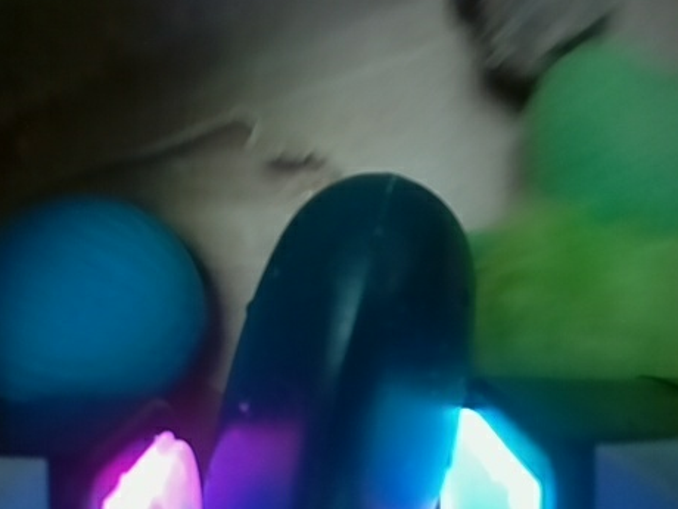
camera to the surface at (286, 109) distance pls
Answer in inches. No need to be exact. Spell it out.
Four inches.
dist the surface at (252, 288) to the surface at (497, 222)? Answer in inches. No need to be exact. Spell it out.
Two inches.
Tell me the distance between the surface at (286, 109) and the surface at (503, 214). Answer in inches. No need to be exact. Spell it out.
Two inches.
